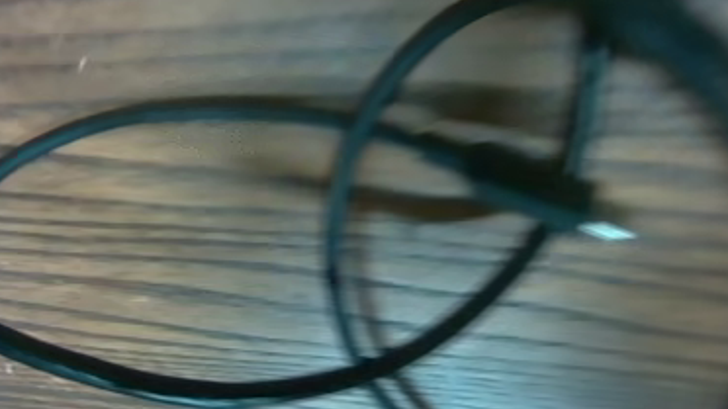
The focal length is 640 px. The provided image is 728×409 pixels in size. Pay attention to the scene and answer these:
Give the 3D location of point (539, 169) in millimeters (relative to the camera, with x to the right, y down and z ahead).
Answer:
(36, -7, 131)

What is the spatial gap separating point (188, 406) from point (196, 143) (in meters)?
0.07

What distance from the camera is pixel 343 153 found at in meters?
0.14

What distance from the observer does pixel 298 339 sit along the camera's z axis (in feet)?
0.51

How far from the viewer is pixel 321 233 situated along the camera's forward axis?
144 mm

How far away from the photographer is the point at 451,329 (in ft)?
0.48

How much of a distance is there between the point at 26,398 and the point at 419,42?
0.14 metres

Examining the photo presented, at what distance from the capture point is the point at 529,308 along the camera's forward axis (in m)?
0.14

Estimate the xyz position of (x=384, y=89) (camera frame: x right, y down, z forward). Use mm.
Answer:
(4, -23, 132)

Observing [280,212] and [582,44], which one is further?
[280,212]

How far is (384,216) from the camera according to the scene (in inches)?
5.54

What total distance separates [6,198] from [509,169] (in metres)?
0.12

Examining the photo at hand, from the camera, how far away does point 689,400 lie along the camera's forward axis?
0.467 feet

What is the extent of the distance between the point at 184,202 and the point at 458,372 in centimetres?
7.6

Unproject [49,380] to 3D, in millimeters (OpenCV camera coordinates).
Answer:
(-85, 48, 171)

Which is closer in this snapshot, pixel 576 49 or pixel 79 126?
pixel 576 49

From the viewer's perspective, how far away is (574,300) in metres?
0.14

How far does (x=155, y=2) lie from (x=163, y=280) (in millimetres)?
63

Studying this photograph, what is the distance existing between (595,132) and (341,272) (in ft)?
0.21

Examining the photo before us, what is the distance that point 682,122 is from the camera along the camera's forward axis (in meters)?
0.12
